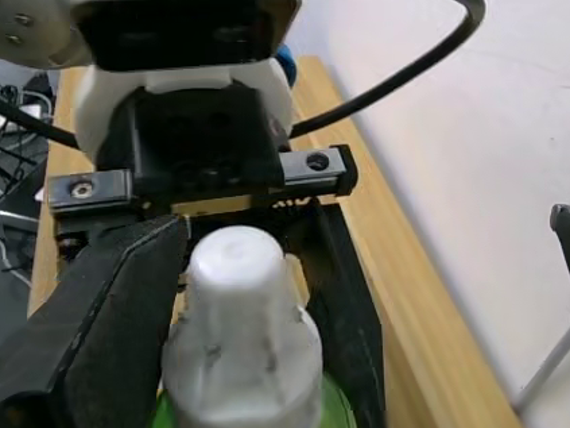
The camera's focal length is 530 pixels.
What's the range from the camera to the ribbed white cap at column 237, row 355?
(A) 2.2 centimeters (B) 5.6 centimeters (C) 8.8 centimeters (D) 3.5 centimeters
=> C
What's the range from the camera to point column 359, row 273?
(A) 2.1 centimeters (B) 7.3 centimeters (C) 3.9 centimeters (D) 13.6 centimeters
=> D
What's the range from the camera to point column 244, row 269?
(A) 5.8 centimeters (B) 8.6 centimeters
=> B
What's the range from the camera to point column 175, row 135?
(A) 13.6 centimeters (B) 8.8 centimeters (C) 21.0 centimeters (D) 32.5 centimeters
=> A
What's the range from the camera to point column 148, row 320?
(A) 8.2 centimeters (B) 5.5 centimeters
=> A
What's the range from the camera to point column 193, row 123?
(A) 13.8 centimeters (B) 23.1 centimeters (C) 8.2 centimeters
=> A
